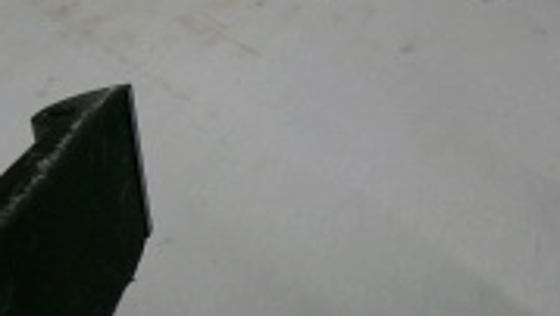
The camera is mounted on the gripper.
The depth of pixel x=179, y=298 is 14 centimetres.
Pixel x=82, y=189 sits 9 centimetres from the camera.
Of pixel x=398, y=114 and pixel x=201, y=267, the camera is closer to pixel x=201, y=267.
